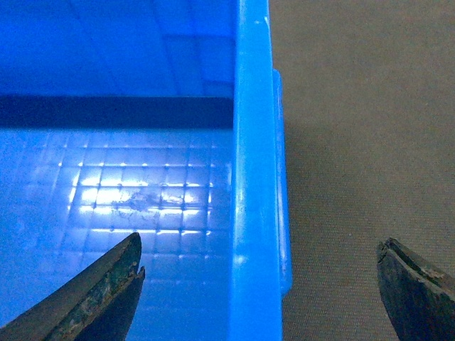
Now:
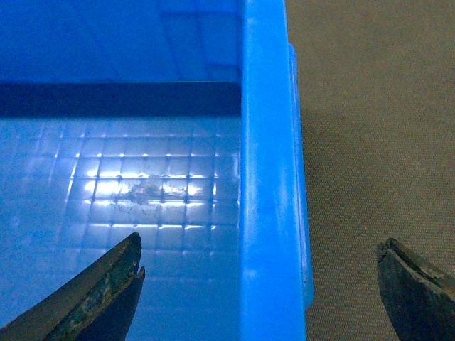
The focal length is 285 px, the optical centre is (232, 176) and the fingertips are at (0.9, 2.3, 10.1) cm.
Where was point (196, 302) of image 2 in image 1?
[191, 302]
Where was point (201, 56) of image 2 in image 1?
[199, 73]
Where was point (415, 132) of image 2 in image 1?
[395, 145]
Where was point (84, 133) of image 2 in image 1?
[87, 144]
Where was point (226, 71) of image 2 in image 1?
[221, 87]
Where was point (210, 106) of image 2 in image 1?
[206, 119]
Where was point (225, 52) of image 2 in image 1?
[221, 70]
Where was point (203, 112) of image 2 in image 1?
[200, 125]
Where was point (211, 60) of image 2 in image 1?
[208, 77]
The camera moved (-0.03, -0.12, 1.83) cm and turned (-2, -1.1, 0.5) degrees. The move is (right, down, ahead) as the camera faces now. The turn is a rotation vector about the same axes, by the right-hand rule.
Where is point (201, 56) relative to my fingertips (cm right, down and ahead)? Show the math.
Match in image 1: (199, 73)
Lens distortion: small
With the camera's turn undone = (199, 73) rotated by (2, 1.1, -0.5) degrees = (203, 62)
Disparity in y = 62 - 56 = 6 px, too small to triangulate
Depth by eye ≈ 25.5 cm
Right of the camera = (x - centre x) * depth / focal length = (201 - 232) * 25.5 / 285 = -2.8 cm
Down from the camera = (y - centre y) * depth / focal length = (56 - 176) * 25.5 / 285 = -10.7 cm
Offset = (right, down, depth) - fingertips = (-2.8, -10.7, 25.5) - (0.9, 2.3, 10.1) = (-3.7, -13.0, 15.4) cm
If I closed now, would that point be between the fingertips? no
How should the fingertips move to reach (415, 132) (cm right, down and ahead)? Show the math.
Match in image 1: (395, 145)
Lens distortion: small
With the camera's turn undone = (395, 145) rotated by (2, 1.1, -0.5) degrees = (403, 133)
Disparity in x = 403 - 415 = -12 px
Pixels from centre = 403 - 232 = 171 px
Depth = (focal length * move right - pixels from centre * move ahead) / disparity = (285 * (-0.03) - 171 * 1.83) / (-12) = (-8.55 - 312.93) / (-12) = -321.48 / (-12) = 26.8 cm
Right of the camera ≈ 17.4 cm
Down from the camera ≈ -4.2 cm
Offset = (right, down, depth) - fingertips = (17.4, -4.2, 26.8) - (0.9, 2.3, 10.1) = (16.5, -6.5, 16.7) cm
If I closed now, would that point be between the fingertips? no
